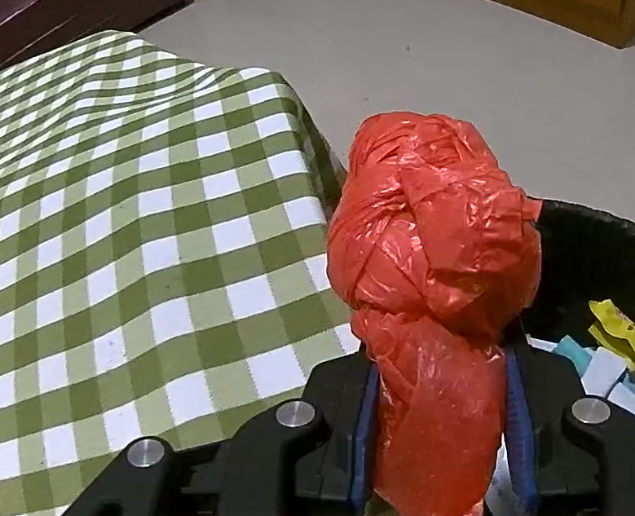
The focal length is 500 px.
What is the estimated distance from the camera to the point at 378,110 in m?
1.138

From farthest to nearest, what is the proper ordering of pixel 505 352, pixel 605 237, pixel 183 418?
pixel 605 237 > pixel 183 418 > pixel 505 352

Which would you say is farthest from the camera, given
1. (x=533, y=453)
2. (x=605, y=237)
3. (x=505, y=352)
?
(x=605, y=237)

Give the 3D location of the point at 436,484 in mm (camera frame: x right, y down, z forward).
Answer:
(20, 43, 85)

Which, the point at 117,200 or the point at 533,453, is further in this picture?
the point at 117,200

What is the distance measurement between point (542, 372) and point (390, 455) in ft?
0.106

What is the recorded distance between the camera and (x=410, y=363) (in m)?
0.090

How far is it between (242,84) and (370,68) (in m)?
1.097

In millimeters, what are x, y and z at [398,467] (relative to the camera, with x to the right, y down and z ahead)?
(13, 40, 88)

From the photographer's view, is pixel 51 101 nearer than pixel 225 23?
Yes

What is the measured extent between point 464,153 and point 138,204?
5.43 inches

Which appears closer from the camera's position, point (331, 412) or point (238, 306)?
point (331, 412)

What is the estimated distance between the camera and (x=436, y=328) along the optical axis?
0.092 m

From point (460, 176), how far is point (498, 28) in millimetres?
1427

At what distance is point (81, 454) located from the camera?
0.143 meters

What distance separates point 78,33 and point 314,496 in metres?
1.853

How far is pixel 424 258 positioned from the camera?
9.5 cm

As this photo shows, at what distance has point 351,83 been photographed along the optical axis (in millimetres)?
1224

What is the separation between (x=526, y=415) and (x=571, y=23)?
1498 mm

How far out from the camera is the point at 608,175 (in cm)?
89.8

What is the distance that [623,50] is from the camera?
114.1cm

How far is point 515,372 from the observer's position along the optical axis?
0.282 feet

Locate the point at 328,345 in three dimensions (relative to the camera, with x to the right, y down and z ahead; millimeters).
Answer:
(3, 26, 148)
